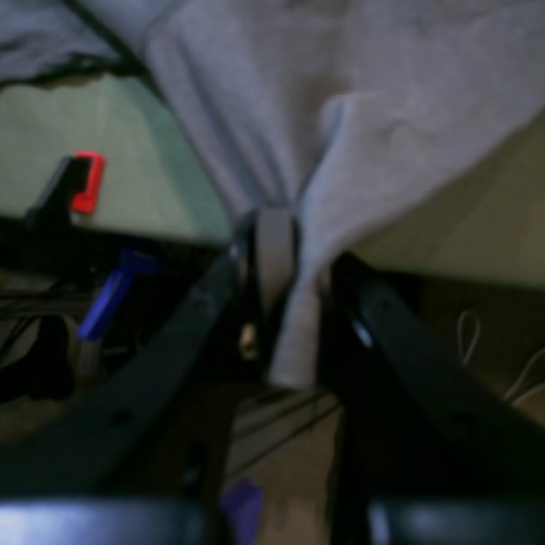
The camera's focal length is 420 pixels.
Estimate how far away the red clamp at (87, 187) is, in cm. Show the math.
Physical span ≈ 3.3 cm
Edges: (85, 213), (90, 151)
Span in the image = √((90 − 85)² + (213 − 151)²) = 62 px
Distance = focal length × physical span / span in the image = 420 × 3.3 / 62 = 22.4 cm
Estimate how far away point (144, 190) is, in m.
0.209
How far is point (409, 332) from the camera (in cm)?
7.7
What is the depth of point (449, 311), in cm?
82.2
